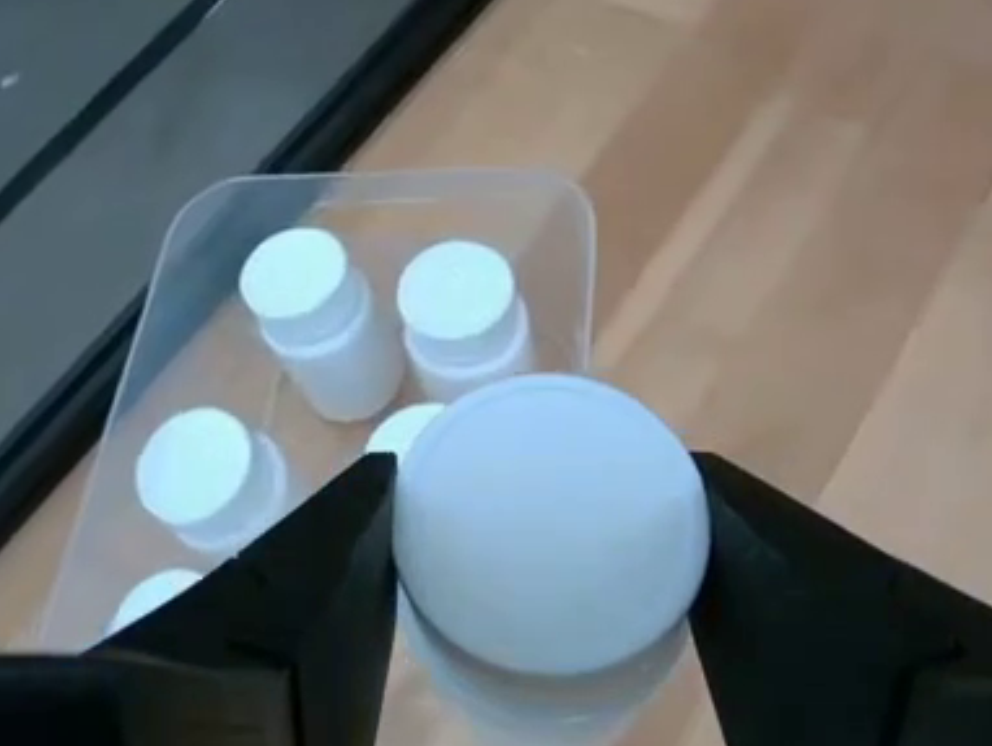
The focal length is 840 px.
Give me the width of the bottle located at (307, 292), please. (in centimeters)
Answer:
3.6 centimeters
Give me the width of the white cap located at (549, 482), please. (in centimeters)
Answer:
3.4 centimeters
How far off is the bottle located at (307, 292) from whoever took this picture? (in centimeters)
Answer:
25.8 centimeters
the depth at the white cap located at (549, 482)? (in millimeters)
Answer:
92 millimeters
